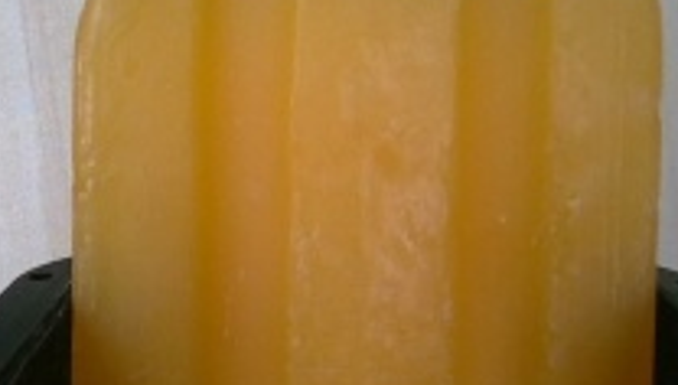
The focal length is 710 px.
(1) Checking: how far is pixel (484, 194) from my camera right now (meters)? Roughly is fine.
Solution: roughly 0.08 meters
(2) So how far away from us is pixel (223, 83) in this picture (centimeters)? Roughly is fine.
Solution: roughly 8 centimeters
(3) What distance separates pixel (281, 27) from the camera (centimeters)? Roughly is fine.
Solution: roughly 8 centimeters
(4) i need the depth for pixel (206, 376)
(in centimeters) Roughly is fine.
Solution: roughly 7 centimeters
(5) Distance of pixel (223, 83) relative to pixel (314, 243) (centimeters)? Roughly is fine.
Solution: roughly 2 centimeters
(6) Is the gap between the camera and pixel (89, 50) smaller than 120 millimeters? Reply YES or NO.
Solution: YES
